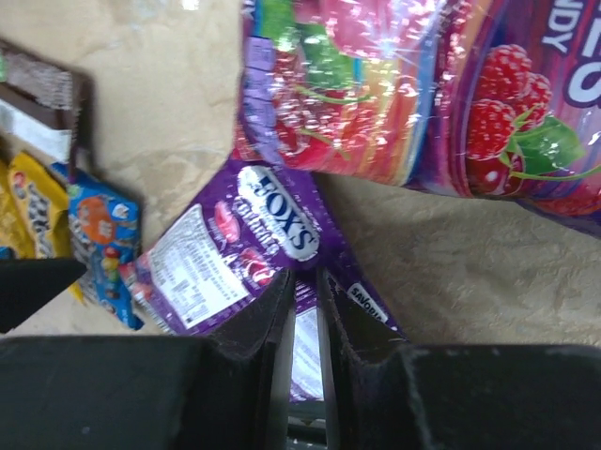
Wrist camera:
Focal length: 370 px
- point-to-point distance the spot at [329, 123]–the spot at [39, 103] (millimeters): 192
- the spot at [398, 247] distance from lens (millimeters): 148
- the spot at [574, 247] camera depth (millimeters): 116
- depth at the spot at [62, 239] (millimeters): 273
